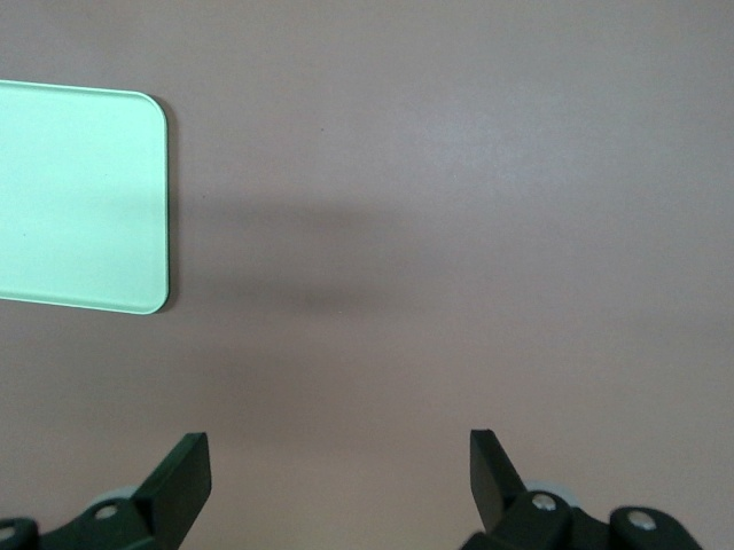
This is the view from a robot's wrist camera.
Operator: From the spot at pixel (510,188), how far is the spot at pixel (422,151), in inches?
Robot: 4.2 in
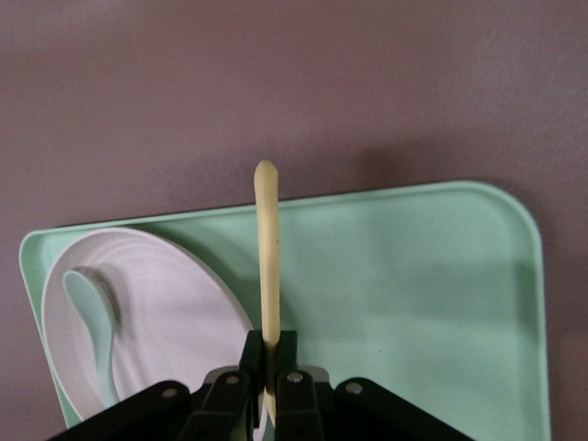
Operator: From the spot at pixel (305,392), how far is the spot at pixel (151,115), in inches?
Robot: 8.0 in
